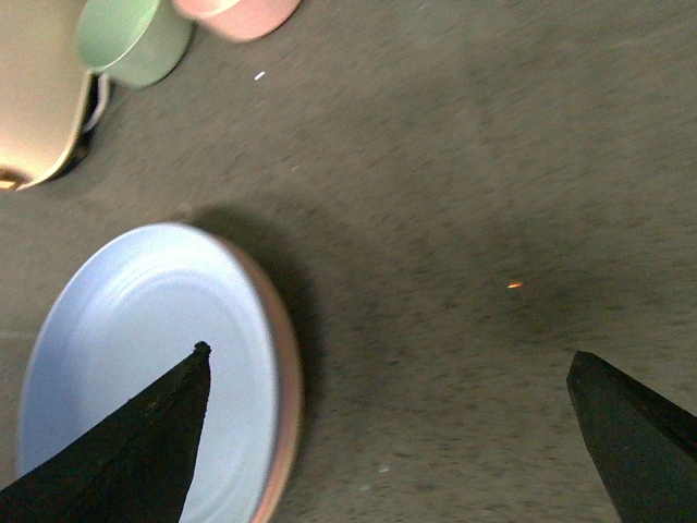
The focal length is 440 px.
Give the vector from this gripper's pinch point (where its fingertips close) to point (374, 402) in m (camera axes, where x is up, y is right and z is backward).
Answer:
(-0.051, 0.006, -0.135)

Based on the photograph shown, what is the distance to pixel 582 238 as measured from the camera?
0.21 meters

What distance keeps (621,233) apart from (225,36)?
13.46 inches

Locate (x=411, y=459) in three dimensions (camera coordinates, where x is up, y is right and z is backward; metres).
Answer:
(-0.099, 0.032, -0.221)

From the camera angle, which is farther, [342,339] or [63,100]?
[63,100]

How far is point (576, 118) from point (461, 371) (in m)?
0.14

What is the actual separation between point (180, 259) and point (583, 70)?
26.6 cm

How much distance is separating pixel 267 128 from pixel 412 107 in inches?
4.46

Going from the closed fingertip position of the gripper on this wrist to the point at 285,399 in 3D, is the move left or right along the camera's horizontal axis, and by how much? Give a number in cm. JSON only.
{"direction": "left", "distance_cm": 4.0}

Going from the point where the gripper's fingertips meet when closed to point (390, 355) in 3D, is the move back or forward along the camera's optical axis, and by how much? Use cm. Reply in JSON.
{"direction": "forward", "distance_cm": 13.6}

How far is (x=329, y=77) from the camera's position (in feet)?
1.01

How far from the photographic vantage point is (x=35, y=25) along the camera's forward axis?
0.39m

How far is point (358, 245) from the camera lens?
0.26 meters

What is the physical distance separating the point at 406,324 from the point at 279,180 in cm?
14.1

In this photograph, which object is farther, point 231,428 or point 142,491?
point 231,428

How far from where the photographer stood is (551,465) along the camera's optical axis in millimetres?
193

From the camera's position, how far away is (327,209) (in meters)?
0.28

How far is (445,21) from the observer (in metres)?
0.28

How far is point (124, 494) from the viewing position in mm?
68

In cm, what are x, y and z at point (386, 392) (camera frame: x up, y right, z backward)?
(-6.8, 2.0, -23.3)

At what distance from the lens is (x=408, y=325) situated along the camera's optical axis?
9.27 inches

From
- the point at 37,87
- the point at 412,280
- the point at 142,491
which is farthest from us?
the point at 37,87

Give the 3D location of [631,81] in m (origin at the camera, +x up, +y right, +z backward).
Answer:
(0.093, 0.141, -0.215)

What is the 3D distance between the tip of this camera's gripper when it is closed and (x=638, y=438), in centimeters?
5.1

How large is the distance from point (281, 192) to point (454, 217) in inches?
4.94

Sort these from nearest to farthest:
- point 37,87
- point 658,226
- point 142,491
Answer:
point 142,491 < point 658,226 < point 37,87
